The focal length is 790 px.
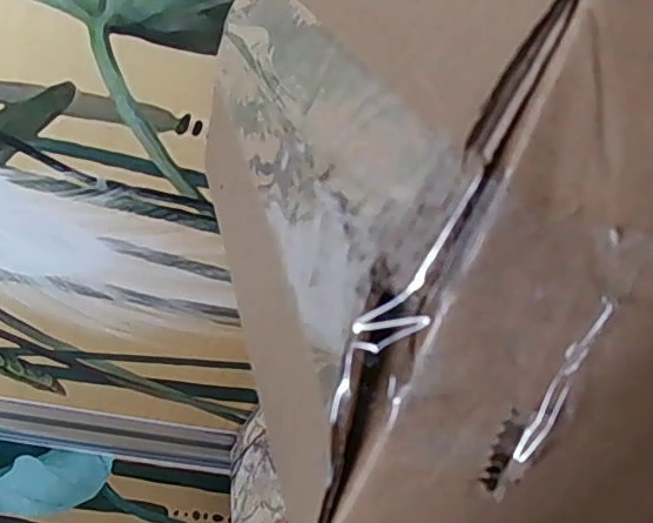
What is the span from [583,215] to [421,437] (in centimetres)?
4.8

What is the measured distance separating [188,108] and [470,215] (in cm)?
42.3

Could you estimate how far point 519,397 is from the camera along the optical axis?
137 millimetres

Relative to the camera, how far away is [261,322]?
0.20m

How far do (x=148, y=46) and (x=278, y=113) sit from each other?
0.958 feet

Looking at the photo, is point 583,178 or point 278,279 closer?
point 583,178

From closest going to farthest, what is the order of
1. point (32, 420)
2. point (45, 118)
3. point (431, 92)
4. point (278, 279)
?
point (431, 92), point (278, 279), point (45, 118), point (32, 420)

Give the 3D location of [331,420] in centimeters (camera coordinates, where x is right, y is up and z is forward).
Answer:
(0.1, -2.8, 13.7)

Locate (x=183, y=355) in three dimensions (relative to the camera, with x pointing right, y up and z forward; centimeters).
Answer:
(-13.6, -8.8, 74.3)

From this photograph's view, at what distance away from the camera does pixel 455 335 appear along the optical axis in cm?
12.8

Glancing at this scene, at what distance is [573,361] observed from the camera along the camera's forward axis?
136mm

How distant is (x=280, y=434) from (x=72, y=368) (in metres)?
0.63

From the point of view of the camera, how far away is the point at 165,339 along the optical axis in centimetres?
72.0

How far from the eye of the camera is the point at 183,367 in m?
0.76

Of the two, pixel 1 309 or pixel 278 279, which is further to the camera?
pixel 1 309

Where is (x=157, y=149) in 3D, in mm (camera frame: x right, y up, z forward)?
(-117, 80, 541)

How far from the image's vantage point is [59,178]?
55.5cm

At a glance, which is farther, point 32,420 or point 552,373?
point 32,420

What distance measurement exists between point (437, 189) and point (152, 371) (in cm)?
67.9

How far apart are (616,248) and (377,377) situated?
47 millimetres

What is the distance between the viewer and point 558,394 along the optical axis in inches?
5.45

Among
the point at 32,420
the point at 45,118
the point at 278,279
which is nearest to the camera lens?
the point at 278,279

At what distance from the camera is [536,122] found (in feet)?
0.37
